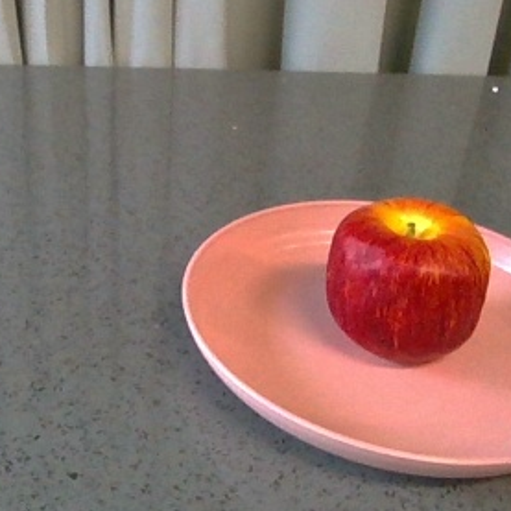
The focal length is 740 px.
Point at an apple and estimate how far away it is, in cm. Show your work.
Location: (410, 257)
Edges: (408, 198), (408, 364)
Size in the image = 364 − 198 = 166 px
Real size ≈ 7.4 cm
Distance = focal length × real size / size in the image = 740 × 7.4 / 166 = 33.0 cm
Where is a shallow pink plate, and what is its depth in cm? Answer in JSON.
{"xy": [451, 417], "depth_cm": 31.1}
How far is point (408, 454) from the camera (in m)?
0.264
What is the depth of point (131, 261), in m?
0.426
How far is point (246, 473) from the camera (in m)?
0.288
